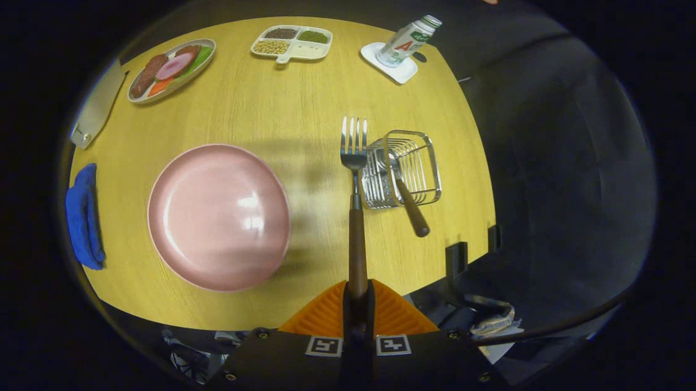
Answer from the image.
Do you think the table at column 269, row 115 or the pink plate at column 218, row 216 is closer to the camera? Tell me briefly.
Answer:
The pink plate is closer to the camera.
Do you think the spoon at column 403, row 189 or the white coaster at column 399, row 73 is closer to the camera? Tell me briefly.
Answer:
The spoon is nearer the lens.
How far back from the lens is point column 469, row 308 (mm)? Tell me briefly.
Answer:
894 mm or so.
Point column 413, row 247: less than 700 mm from camera? Write 1 for yes and 0 for no.
Answer:
1
